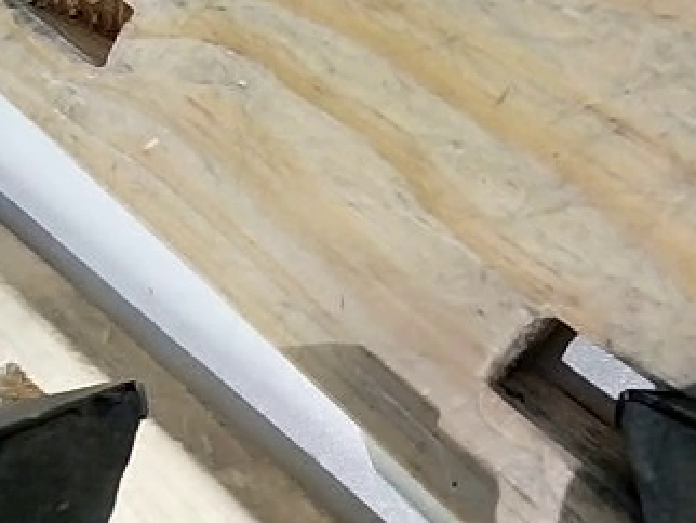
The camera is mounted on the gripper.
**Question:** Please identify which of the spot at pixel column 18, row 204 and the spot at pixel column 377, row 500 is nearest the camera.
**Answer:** The spot at pixel column 377, row 500.

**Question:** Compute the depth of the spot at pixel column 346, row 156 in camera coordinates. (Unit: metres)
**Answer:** 0.117 m.

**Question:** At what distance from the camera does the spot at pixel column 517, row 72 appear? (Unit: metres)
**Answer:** 0.106 m.

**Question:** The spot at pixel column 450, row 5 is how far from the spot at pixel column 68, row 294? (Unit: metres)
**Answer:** 0.105 m.

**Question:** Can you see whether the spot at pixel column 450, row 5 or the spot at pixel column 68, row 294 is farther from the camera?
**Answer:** The spot at pixel column 68, row 294.

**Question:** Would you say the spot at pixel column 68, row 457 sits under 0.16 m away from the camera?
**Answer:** Yes.

